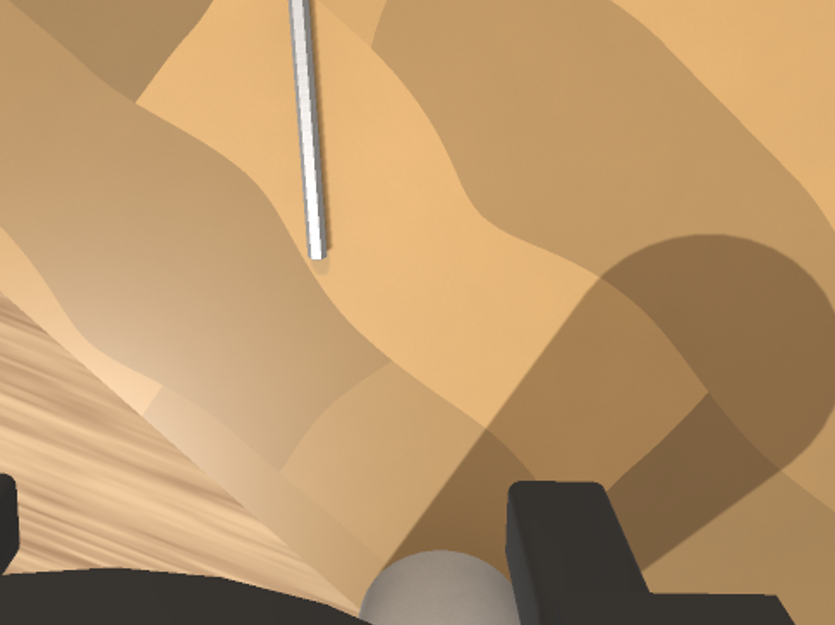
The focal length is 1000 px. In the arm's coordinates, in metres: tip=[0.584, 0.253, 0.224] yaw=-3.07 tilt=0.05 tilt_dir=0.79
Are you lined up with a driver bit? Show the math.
Driver bit: at (306, 100)
Where the gripper would land: (340, 249)
Error right in the picture ≈ -0.008 m
Error up in the picture ≈ 0.041 m
Picture right, in the arm's axes = (cos(yaw), sin(yaw)) = (cos(-3.07), sin(-3.07)) = (-0.997, -0.072)
Picture up, in the arm's axes = (-sin(yaw), cos(yaw)) = (0.072, -0.997)
Move = error right × picture right + error up × picture up = -0.008 × (-0.997, -0.072) + 0.041 × (0.072, -0.997) = (0.011, -0.040) m
New position = tip + move = (0.584, 0.253) + (0.011, -0.040) = (0.595, 0.213) m
Distance to move = √(0.011² + (-0.040)²) = 0.041 m
Lined up (within 0.02 m)? 0.041 ≥ 0.02, so no
